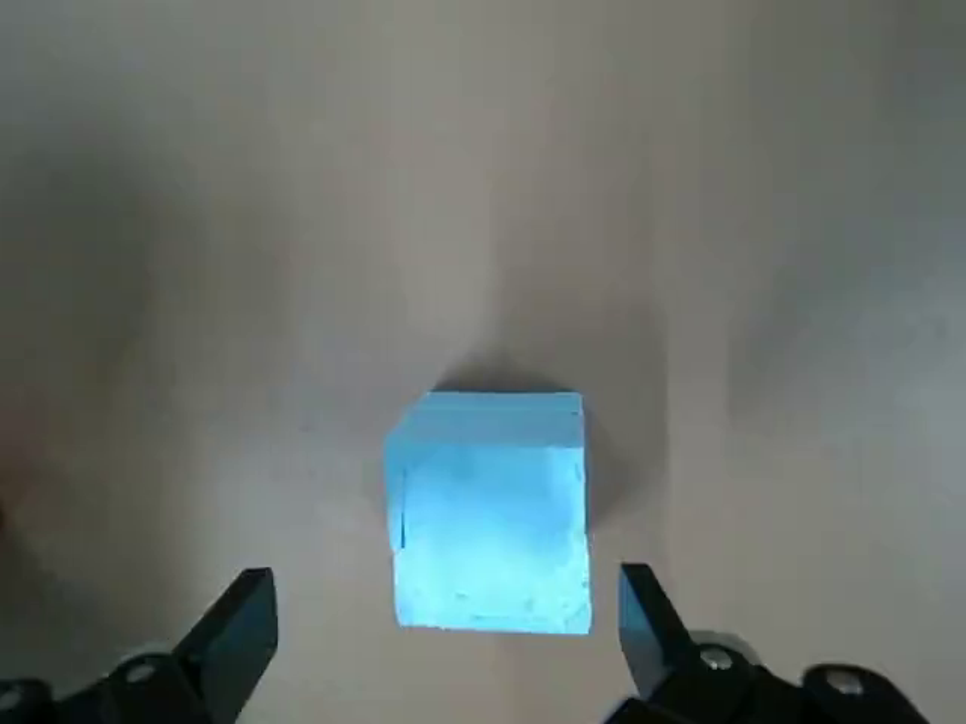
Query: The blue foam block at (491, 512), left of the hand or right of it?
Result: right
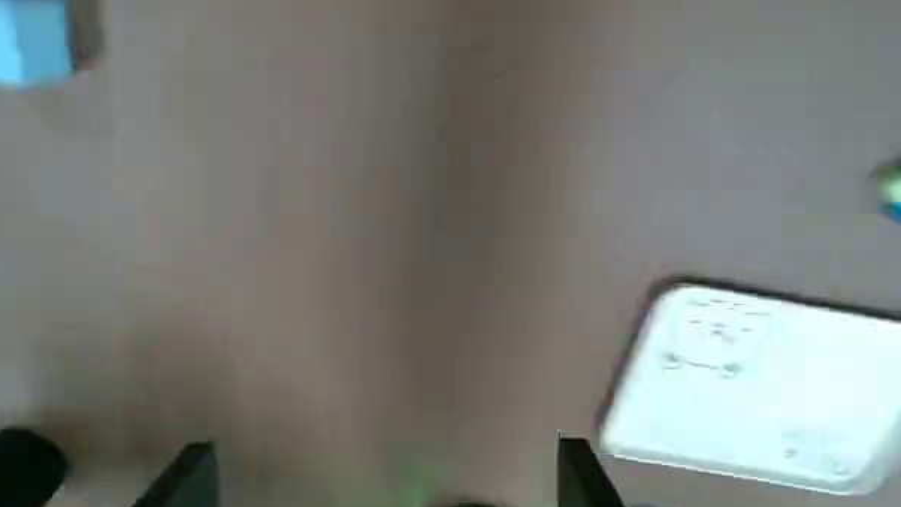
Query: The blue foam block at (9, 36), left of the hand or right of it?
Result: left
